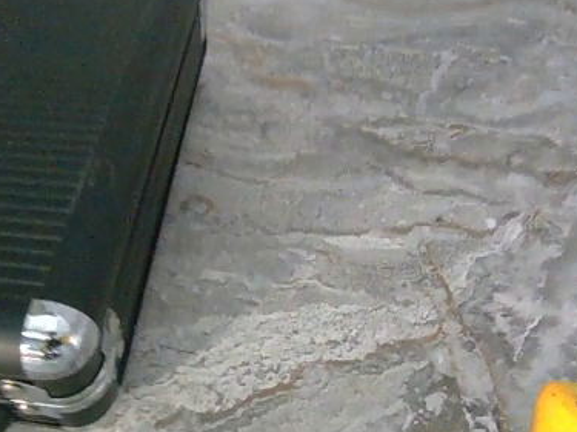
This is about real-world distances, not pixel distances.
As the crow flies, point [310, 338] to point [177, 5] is 13.9 cm.
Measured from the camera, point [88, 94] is 19.5 cm away.
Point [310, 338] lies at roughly 22.5 cm from the camera.
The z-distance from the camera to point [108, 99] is 19.5 cm.
